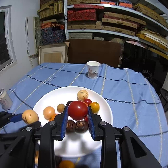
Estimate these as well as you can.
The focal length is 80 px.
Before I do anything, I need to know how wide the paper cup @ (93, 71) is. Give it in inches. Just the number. 2.4
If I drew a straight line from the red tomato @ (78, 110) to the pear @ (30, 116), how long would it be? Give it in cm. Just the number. 11.2
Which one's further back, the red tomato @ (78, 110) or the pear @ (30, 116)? pear
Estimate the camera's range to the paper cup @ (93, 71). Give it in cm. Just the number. 40.4
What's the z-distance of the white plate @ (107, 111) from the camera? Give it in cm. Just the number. 23.4
